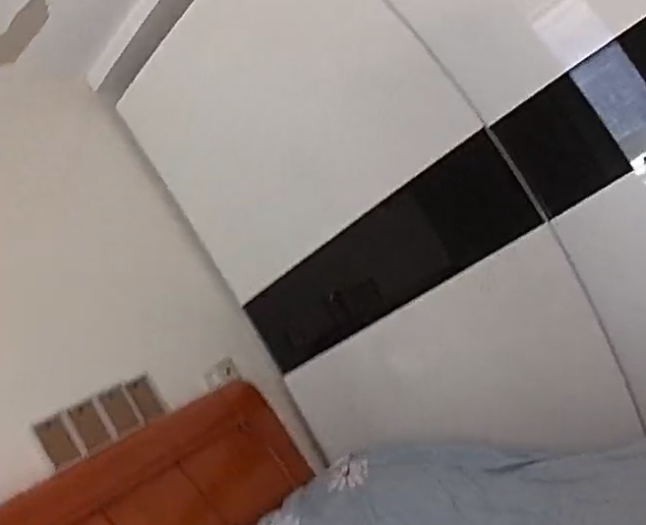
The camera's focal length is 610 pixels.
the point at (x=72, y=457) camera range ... 1.41m
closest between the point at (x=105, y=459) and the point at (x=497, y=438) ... the point at (x=105, y=459)
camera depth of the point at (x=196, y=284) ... 2.06m
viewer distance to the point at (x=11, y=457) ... 1.29m
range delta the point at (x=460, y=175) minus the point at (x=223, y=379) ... -0.27m
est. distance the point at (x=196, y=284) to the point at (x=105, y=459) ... 0.82m
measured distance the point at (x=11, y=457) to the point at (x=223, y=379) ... 0.78m
